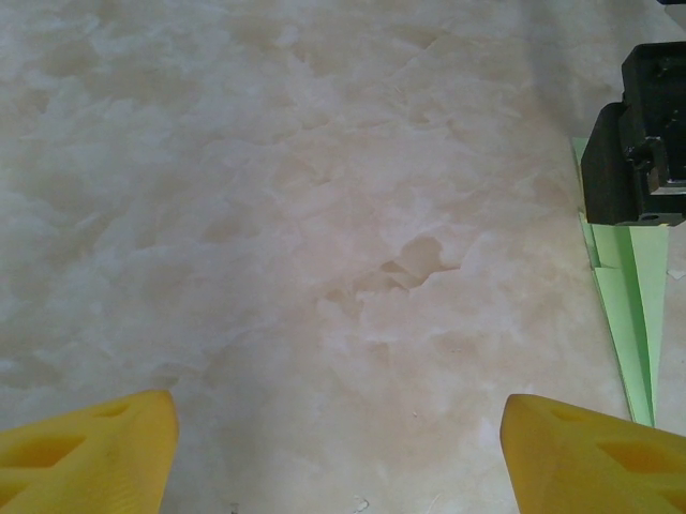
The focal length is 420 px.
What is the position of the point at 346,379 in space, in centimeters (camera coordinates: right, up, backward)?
(0.5, -6.0, -21.3)

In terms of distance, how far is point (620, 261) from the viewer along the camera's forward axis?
0.255 m

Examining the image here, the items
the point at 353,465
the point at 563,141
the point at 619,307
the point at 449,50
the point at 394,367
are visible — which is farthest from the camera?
the point at 449,50

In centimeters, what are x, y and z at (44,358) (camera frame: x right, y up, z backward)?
(-14.5, -4.8, -20.7)

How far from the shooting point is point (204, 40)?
12.23 inches

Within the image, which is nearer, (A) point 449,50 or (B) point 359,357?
(B) point 359,357

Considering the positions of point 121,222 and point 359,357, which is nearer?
point 359,357

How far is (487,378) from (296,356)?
3.93 inches

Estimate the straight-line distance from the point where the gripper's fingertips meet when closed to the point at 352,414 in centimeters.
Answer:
12.0

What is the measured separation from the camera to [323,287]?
0.767 ft

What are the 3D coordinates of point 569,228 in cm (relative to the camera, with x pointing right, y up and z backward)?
(14.6, 2.0, -26.2)

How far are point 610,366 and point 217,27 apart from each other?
34.7cm

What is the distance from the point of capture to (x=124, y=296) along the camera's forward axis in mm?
224

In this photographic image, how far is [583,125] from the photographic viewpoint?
30.1 cm

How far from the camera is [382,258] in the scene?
24.4cm

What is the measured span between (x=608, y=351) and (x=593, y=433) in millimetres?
190

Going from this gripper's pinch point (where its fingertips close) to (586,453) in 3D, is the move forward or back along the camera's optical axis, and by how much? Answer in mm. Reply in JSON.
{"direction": "back", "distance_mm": 27}

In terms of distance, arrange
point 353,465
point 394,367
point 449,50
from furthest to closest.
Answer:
point 449,50 > point 394,367 > point 353,465

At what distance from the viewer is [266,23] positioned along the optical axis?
12.72 inches

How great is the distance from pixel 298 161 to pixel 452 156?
10.2 cm

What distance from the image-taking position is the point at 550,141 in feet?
0.959

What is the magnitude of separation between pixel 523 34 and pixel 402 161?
0.571 ft

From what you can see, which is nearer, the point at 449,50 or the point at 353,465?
the point at 353,465

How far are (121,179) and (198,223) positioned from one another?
0.058m

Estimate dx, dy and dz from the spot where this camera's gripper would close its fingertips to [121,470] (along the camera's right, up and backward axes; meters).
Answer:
(-0.038, -0.002, 0.021)

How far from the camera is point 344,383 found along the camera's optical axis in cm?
21.2

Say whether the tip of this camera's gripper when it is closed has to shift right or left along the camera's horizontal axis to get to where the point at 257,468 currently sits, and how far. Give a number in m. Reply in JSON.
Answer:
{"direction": "left", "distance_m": 0.037}
